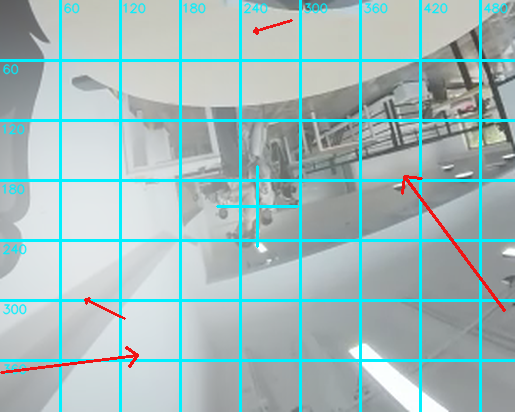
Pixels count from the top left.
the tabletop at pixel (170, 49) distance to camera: 0.44 m
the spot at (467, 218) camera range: 3.75 m
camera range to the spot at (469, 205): 3.75 m
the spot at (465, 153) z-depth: 4.21 m
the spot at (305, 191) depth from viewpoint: 4.67 m
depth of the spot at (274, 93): 0.77 m
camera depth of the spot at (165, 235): 2.97 m
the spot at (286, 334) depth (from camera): 3.43 m
